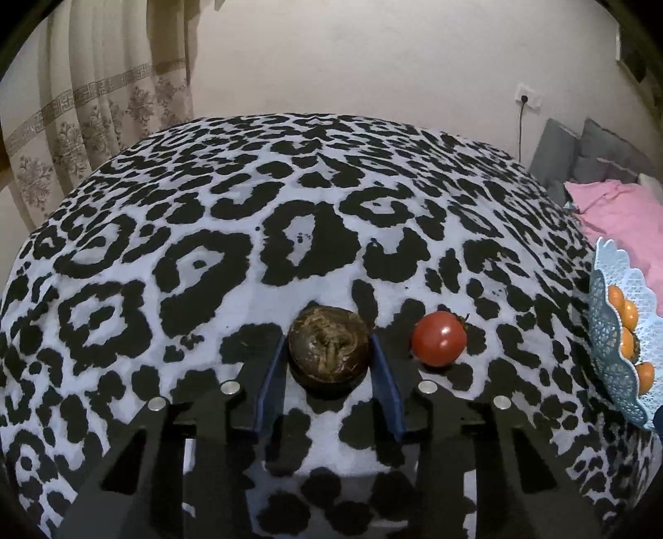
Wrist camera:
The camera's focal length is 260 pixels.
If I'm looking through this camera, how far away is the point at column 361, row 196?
0.203 m
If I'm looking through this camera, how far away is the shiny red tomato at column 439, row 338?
0.113 m
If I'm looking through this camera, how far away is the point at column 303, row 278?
0.153 m
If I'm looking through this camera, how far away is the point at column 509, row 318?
0.144 m
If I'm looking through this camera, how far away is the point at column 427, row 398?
0.070 m
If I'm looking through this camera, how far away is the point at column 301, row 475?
0.086 m
